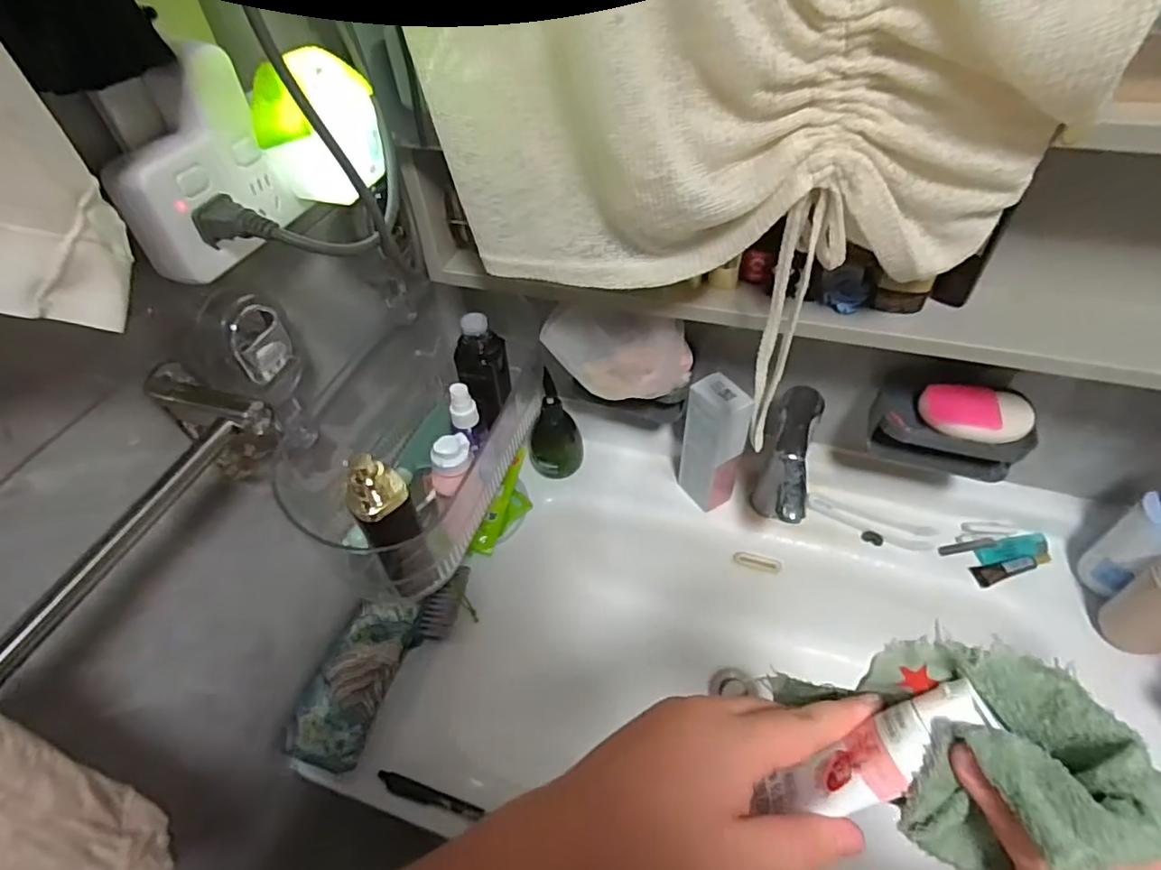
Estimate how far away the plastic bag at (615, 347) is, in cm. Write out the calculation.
Opposite edges: (539, 338), (692, 359)
Physical size ≈ 15.6 cm
Size in pixels = sqrt((692 - 539)^2 + (359 - 338)^2) = 154 px
Focal length ≈ 590 px
Depth = focal length * physical size / size in pixels = 590 * 15.6 / 154 = 59.8 cm
